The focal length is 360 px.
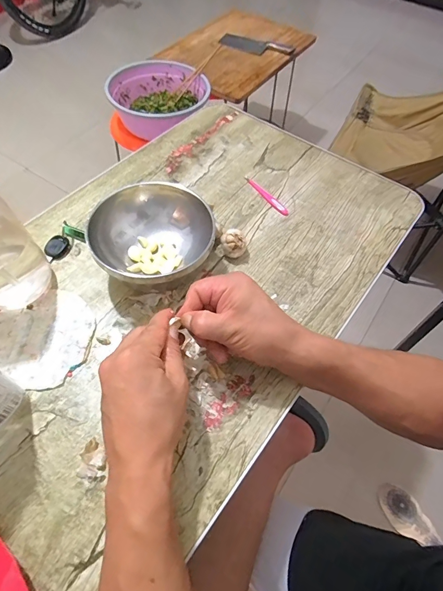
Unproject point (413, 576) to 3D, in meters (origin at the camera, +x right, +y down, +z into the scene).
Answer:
(0.230, 0.337, 0.422)

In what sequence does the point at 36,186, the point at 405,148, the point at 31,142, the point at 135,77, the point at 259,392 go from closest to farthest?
the point at 259,392 < the point at 135,77 < the point at 405,148 < the point at 36,186 < the point at 31,142

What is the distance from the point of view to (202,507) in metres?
0.324

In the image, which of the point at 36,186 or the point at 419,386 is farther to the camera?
the point at 36,186

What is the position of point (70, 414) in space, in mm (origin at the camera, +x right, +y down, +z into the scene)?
(-155, 123, 365)

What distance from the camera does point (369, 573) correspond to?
429mm

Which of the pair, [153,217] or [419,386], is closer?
[419,386]

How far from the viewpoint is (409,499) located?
975mm

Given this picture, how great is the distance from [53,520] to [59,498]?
0.017m

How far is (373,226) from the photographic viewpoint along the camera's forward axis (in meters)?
0.529

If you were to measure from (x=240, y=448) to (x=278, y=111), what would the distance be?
6.738 feet

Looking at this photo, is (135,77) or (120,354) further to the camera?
(135,77)

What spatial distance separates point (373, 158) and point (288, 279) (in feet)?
4.077

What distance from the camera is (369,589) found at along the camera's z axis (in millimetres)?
413

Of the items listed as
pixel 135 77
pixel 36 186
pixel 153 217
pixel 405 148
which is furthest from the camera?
pixel 36 186

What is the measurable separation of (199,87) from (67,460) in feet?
3.748

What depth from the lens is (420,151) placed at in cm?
136.7

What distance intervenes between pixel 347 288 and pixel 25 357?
1.286 ft

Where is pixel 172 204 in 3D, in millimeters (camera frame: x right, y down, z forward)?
(-60, -112, 451)

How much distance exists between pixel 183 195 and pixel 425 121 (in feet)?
4.169

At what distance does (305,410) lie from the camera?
0.587 m

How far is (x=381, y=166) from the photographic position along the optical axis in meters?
1.467

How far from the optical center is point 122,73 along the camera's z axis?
1168mm
